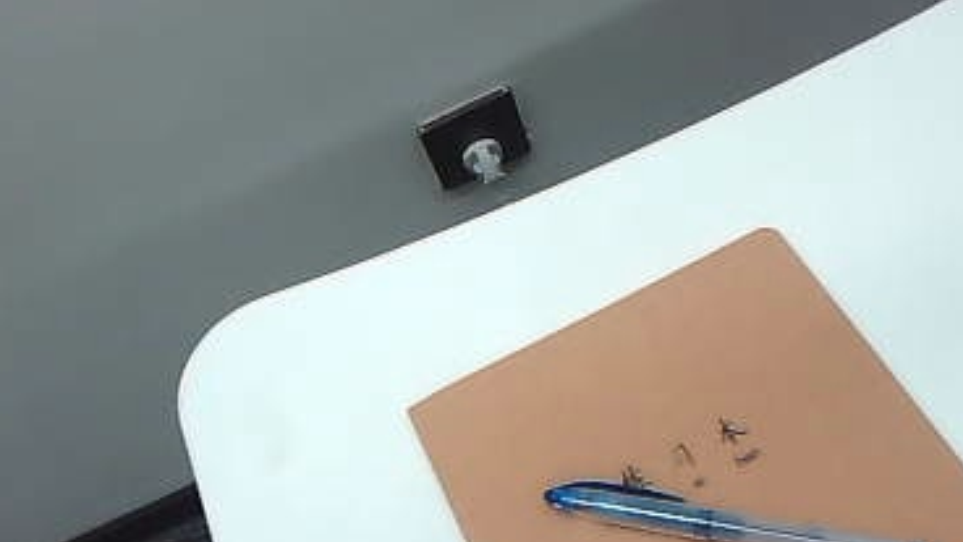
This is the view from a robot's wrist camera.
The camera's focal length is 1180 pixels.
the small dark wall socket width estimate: 85 millimetres.
